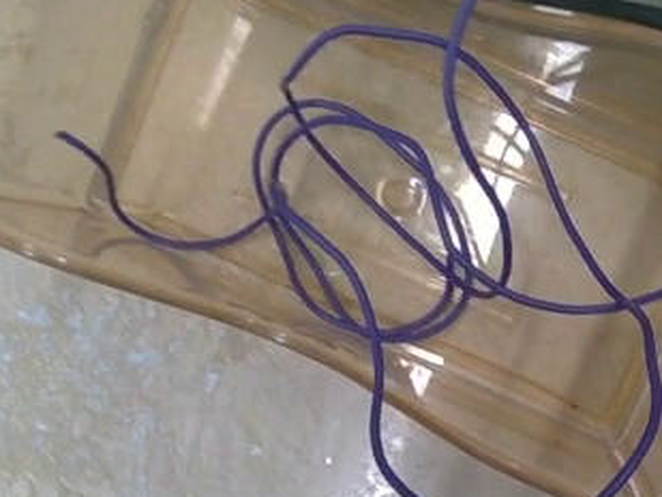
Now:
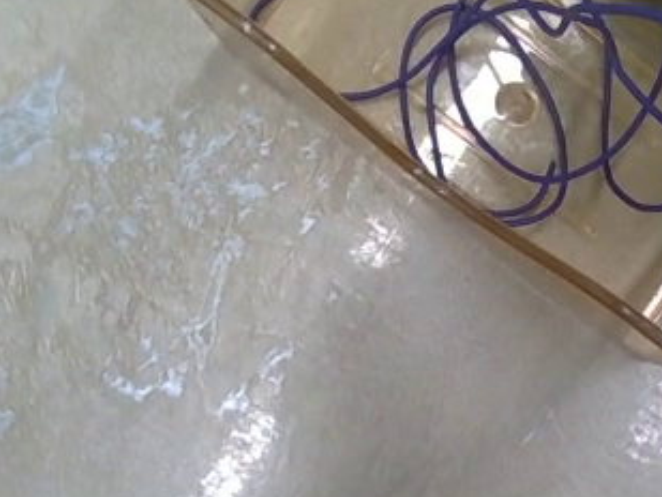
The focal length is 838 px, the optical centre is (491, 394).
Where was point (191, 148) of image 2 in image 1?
[80, 329]
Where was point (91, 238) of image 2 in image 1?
[8, 443]
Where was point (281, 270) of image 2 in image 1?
[197, 434]
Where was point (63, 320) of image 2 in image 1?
out of view
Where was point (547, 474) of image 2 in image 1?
out of view
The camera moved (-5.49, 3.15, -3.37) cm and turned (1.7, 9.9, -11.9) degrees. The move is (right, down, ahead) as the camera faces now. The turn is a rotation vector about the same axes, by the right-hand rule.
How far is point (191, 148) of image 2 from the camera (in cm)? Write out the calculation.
In image 1: (80, 329)
Lens distortion: small
Without the rotation = (80, 329) rotated by (-1.7, -9.9, 11.9) degrees = (-92, 240)
Disparity in x = -92 - 191 = -283 px
Pixels from centre = -92 - 491 = -583 px
Depth = (focal length * move right - pixels from centre * move ahead) / disparity = (838 * (-5.49) - (-583) * (-3.37)) / (-283) = (-4600.62 - 1964.71) / (-283) = -6565.33 / (-283) = 23.2 cm
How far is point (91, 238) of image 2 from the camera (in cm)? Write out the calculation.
In image 1: (8, 443)
Lens distortion: small
Without the rotation = (8, 443) rotated by (-1.7, -9.9, 11.9) degrees = (-210, 346)
Disparity in x = -210 - 91 = -301 px
Pixels from centre = -210 - 491 = -701 px
Depth = (focal length * move right - pixels from centre * move ahead) / disparity = (838 * (-5.49) - (-701) * (-3.37)) / (-301) = (-4600.62 - 2362.37) / (-301) = -6962.99 / (-301) = 23.1 cm
